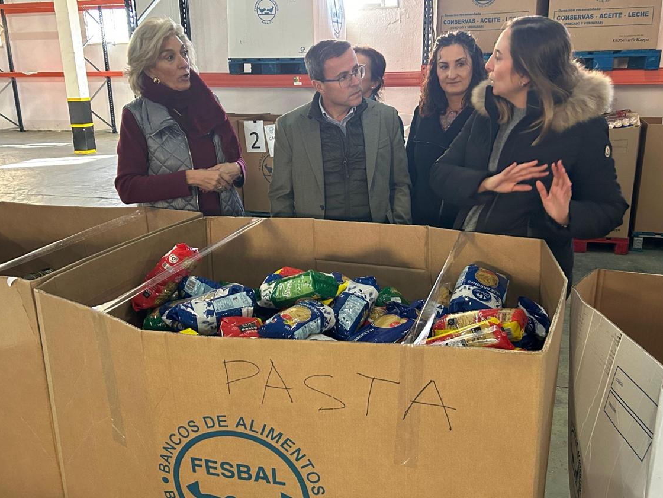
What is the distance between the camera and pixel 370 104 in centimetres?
207

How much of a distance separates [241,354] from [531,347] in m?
0.60

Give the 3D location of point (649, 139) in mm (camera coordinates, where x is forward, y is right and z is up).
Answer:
(3885, 2217, 766)

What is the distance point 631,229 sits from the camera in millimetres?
4109

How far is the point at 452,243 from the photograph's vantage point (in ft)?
4.42

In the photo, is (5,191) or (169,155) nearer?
(169,155)

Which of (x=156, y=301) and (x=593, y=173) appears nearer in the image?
(x=156, y=301)

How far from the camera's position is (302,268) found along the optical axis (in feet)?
4.92

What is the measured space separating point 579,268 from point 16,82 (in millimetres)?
13141

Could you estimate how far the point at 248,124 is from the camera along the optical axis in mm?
2956

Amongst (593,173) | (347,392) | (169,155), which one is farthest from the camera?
(169,155)

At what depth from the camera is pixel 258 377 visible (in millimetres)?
857

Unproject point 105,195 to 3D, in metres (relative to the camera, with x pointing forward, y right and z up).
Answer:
(6.31, -2.55, 0.60)

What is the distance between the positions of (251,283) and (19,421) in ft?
2.13

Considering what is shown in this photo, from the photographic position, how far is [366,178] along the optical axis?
6.68 feet

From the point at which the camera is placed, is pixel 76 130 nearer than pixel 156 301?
No

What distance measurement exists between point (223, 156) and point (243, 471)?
144cm

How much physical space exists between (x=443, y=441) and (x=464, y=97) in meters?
1.82

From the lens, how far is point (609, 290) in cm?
109

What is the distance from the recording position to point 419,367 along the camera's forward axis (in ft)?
2.59

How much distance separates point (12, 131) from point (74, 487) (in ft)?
46.2

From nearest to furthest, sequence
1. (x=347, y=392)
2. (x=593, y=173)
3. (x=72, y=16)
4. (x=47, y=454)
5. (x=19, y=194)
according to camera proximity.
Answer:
(x=347, y=392), (x=47, y=454), (x=593, y=173), (x=19, y=194), (x=72, y=16)

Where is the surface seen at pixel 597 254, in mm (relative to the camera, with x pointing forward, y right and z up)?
(4099, 1959, -41)
